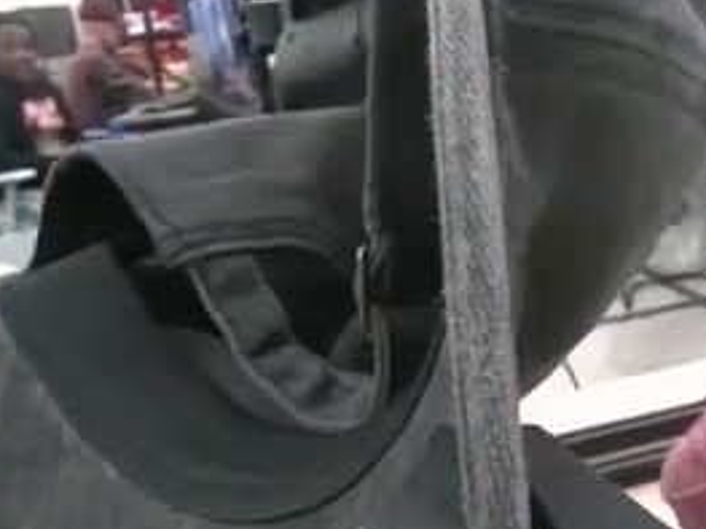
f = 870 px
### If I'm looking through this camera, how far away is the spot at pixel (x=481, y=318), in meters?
0.087 meters

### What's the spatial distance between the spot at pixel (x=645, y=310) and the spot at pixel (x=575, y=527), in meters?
3.451 meters

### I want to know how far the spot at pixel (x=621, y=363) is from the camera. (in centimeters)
290.6 centimeters

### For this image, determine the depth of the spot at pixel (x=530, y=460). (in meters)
0.090 meters

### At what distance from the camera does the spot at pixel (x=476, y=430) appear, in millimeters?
84 millimeters

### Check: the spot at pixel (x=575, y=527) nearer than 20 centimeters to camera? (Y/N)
Y

